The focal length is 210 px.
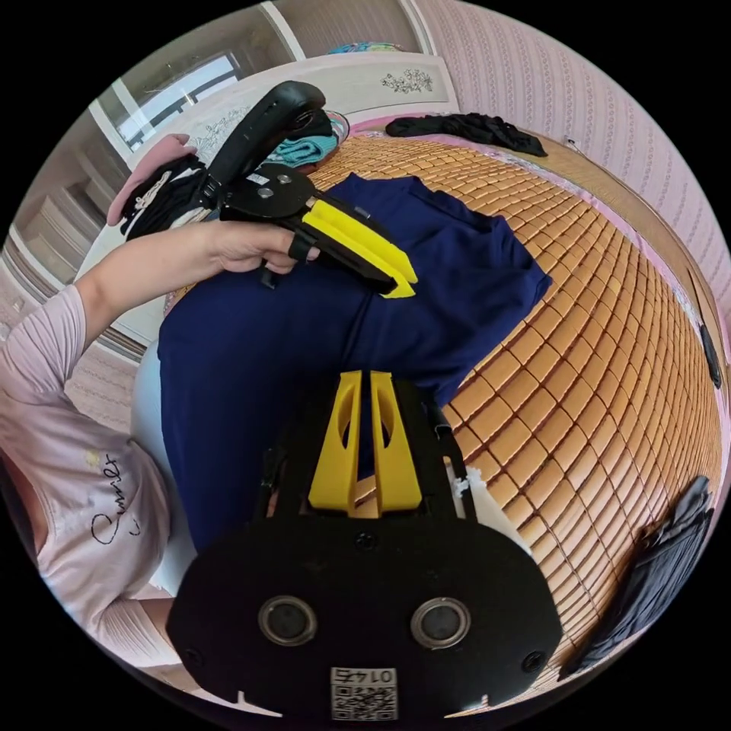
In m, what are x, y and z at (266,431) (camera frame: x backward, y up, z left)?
(-0.189, -0.058, 0.097)

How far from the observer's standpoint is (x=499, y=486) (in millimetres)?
138

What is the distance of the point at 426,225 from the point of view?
0.250 m

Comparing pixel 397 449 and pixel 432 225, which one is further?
pixel 432 225

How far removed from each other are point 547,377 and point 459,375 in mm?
91

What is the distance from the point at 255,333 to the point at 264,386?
72mm

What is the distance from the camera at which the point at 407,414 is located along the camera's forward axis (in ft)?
0.287

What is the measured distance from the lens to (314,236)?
0.452 ft

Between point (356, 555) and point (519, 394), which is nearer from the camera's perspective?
point (356, 555)

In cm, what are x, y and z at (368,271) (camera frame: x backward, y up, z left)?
(-16.2, 8.0, -0.1)

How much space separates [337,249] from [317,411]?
4.82 inches

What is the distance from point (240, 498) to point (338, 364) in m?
0.171

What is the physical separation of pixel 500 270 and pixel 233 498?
375 millimetres

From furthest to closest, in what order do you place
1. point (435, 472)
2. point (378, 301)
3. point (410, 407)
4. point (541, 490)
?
1. point (378, 301)
2. point (541, 490)
3. point (410, 407)
4. point (435, 472)

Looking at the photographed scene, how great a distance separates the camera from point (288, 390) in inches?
7.87

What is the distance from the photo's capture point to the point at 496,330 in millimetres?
173

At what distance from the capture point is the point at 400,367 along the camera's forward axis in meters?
0.187

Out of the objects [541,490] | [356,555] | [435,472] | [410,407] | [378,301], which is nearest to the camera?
[356,555]

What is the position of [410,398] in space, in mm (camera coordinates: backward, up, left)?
(-96, -12, -20)

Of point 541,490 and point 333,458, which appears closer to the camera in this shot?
point 333,458

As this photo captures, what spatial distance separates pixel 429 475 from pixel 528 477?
0.143 metres

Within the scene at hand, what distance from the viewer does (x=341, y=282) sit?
0.228 meters

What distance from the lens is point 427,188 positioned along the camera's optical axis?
10.59 inches
